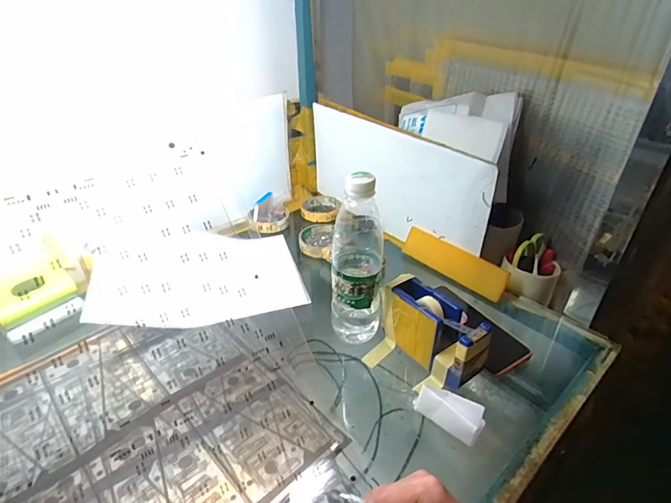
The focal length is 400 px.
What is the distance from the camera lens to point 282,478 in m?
0.382

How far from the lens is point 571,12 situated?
0.535 m

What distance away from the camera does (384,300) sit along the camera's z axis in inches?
20.41

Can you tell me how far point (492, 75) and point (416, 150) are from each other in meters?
0.184

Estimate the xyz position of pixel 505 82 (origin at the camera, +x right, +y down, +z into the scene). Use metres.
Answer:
(0.274, -0.274, 0.643)

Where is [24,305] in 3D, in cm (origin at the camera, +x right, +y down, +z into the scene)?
(-43.3, 7.5, 55.5)

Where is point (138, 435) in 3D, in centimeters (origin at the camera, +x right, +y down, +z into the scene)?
(-20.9, 19.5, 42.3)

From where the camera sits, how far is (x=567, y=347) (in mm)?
564

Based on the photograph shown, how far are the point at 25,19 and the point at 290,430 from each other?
73.7 cm

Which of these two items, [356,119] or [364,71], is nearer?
[356,119]

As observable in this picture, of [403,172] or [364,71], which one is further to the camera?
[364,71]

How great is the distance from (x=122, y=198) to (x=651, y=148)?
51.6cm

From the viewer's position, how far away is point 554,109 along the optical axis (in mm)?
588

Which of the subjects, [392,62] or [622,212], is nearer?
[622,212]

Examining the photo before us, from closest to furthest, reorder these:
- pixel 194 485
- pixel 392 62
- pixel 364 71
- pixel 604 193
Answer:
pixel 194 485 → pixel 604 193 → pixel 392 62 → pixel 364 71

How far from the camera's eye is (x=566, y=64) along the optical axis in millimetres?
562

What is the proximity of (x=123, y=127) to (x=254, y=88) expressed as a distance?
249 millimetres

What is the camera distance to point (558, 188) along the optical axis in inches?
24.14

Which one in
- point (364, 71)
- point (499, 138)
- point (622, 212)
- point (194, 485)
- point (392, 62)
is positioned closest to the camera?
point (194, 485)

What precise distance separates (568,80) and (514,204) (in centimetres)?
19.9

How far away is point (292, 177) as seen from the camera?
916mm

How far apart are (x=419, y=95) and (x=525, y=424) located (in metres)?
0.628

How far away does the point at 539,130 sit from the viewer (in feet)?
2.003
